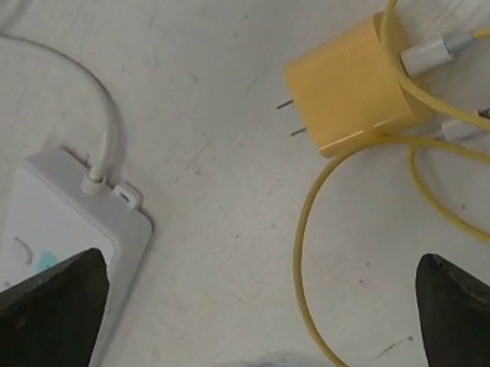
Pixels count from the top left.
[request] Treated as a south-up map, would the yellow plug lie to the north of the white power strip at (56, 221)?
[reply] No
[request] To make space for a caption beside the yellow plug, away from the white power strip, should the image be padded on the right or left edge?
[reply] Right
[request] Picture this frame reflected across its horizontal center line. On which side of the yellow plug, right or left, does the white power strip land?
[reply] Left
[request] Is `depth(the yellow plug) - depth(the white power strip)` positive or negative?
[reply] Negative
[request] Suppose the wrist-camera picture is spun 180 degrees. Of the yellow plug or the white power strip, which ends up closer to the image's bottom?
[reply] The yellow plug
